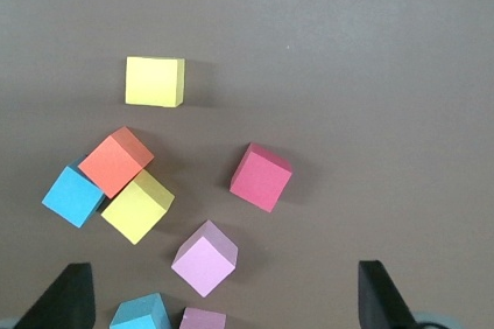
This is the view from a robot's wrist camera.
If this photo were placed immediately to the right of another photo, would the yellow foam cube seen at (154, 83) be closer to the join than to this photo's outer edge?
Yes.

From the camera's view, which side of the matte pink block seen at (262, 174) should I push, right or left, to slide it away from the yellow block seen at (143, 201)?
Left.

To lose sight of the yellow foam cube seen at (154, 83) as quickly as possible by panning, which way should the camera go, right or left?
Right.

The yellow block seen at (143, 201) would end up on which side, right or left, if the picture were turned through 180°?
Right.

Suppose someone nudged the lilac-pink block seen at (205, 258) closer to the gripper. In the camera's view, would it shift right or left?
Right.

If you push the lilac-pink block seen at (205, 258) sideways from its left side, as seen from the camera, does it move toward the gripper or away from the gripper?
Toward the gripper.

